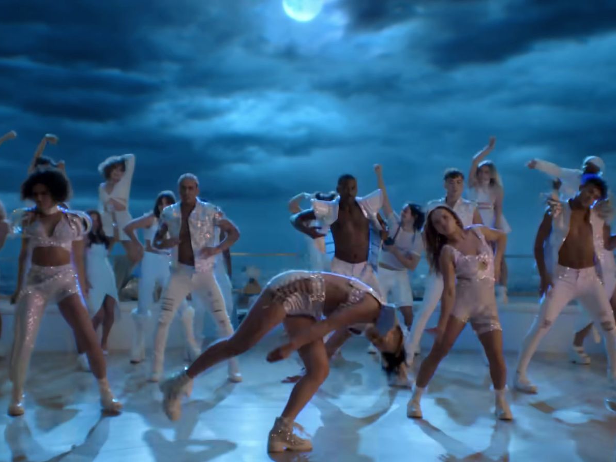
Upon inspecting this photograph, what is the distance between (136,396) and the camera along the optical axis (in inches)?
207

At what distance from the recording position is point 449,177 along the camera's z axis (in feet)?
21.2

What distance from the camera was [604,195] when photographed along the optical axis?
5.45 meters

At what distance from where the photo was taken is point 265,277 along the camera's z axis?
8.07 m

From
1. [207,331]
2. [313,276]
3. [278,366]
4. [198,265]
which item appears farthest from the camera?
[207,331]

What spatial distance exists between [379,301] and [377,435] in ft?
3.33

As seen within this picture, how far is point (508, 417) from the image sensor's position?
15.3 ft

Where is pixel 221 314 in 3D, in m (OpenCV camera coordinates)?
(-0.69, 0.67, 5.68)

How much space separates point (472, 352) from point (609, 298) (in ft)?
5.65

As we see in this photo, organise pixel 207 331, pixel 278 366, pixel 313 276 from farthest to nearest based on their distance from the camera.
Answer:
1. pixel 207 331
2. pixel 278 366
3. pixel 313 276

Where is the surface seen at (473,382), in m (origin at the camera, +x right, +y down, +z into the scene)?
(1.36, 1.25, 6.01)

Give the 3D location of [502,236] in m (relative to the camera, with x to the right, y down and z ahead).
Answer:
(1.41, 0.04, 5.30)

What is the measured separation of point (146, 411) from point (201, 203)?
1774 mm

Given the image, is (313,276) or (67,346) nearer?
(313,276)

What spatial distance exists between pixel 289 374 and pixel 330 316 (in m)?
2.87

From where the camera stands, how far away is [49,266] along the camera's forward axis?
4590 millimetres

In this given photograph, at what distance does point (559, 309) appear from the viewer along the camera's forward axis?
555 cm

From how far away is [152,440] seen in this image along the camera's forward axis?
404 centimetres

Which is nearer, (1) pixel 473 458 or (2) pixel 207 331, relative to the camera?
(1) pixel 473 458

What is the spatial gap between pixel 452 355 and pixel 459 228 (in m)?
3.09

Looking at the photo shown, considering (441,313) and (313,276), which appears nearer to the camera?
(313,276)

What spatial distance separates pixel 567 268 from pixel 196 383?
3.04 metres

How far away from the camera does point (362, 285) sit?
377 centimetres
